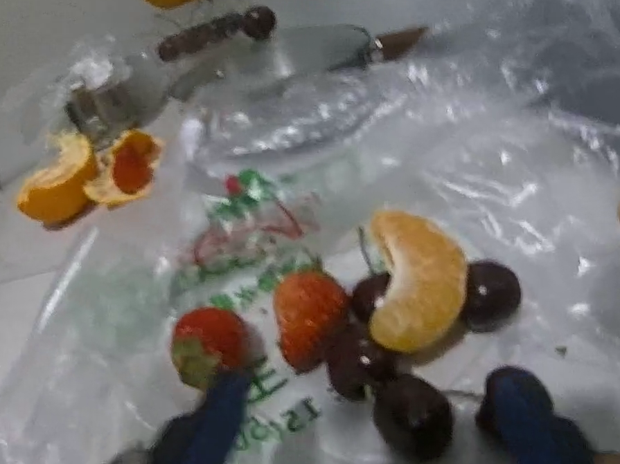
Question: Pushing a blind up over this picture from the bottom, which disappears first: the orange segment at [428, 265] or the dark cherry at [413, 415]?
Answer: The dark cherry.

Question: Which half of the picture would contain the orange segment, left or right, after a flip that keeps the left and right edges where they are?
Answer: Right.

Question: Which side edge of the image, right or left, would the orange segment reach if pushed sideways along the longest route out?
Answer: Left.

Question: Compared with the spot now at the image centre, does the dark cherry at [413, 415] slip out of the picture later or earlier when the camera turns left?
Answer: Earlier.

